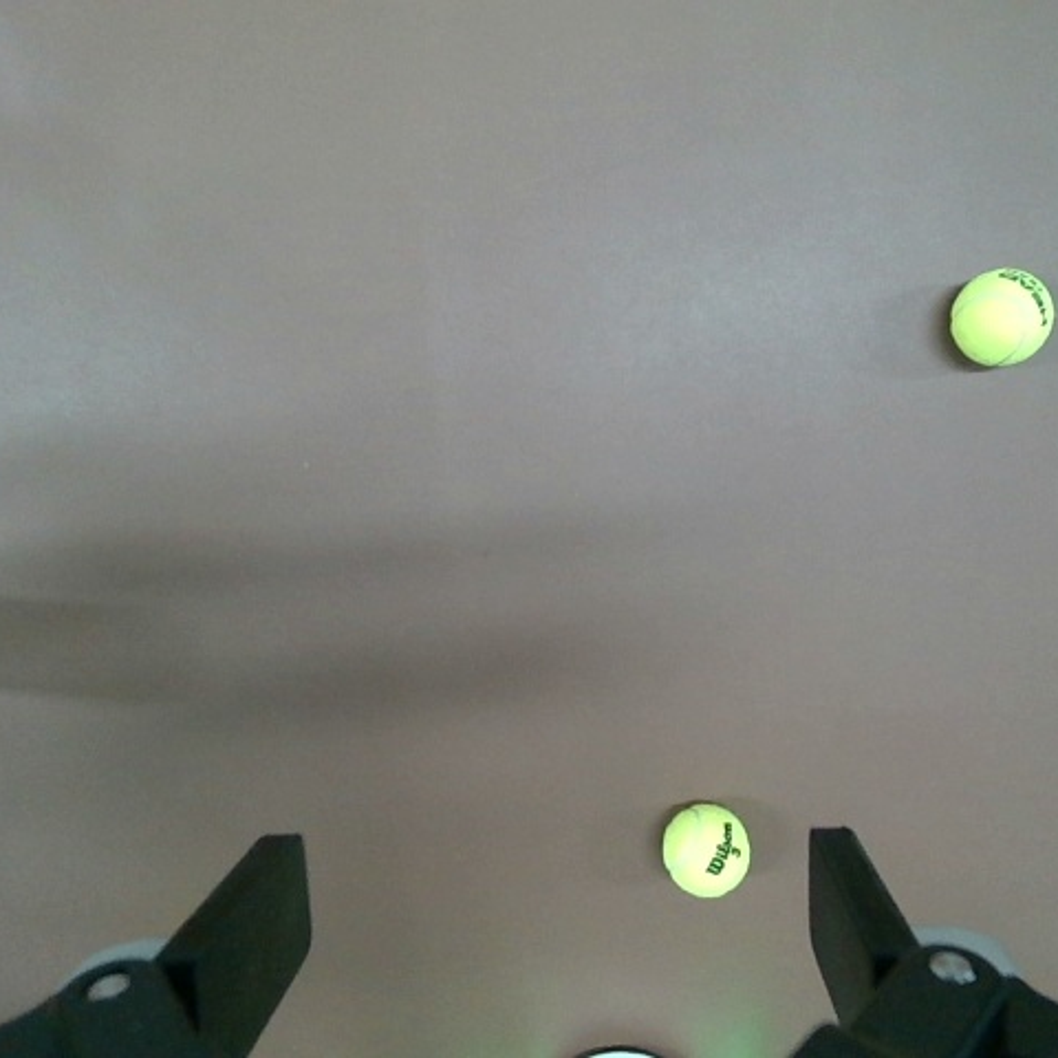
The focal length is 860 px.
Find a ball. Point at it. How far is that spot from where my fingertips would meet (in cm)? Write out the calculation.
Where the fingertips would meet: pixel (559, 843), depth ~ 16.4 cm
Ball: pixel (1003, 314), depth ~ 57.1 cm
Forward = object depth - fingertip depth = 57.1 - 16.4 = 40.7 cm
Right of the fingertips ~ 27.2 cm
Down from the fingertips ~ -20.7 cm
Total distance = sqrt(forward**2 + right**2 + down**2) = sqrt(40.7**2 + 27.2**2 + (-20.7)**2) = 53.1 cm
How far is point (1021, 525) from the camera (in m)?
0.65
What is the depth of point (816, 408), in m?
0.64
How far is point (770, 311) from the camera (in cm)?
62.9
